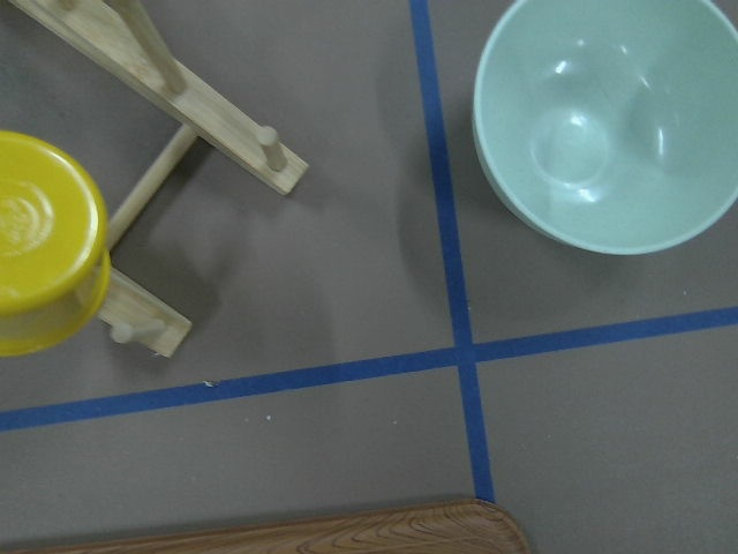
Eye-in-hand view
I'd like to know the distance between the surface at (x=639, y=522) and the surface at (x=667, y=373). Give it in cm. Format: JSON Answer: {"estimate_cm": 7.6}
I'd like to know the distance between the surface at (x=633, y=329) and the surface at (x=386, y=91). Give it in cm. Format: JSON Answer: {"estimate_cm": 17.4}
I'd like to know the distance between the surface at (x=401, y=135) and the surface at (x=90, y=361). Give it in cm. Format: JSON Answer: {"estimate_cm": 19.2}
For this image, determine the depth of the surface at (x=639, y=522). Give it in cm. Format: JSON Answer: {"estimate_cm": 26.7}
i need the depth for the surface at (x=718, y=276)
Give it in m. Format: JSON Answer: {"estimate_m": 0.273}
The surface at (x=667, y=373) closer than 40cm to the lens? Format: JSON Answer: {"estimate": true}
